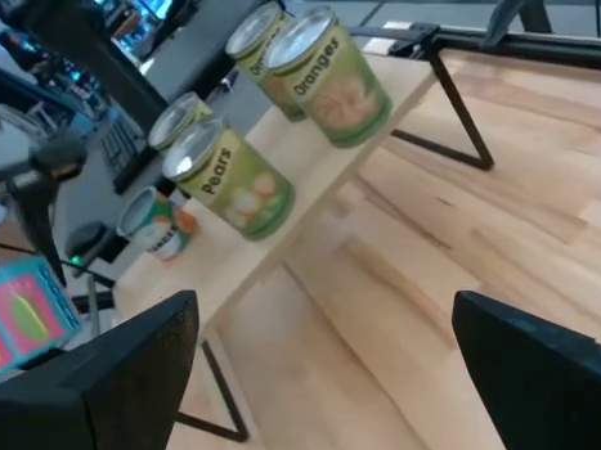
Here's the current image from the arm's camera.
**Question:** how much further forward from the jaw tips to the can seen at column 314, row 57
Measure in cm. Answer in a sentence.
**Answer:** The remaining forward travel before the fingers are even with the can seen at column 314, row 57 is 24.1 centimetres.

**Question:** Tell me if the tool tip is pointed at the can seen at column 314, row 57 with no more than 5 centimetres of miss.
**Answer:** No

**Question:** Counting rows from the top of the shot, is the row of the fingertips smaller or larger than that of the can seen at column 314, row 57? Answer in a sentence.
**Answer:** The row number is larger for the fingertips.

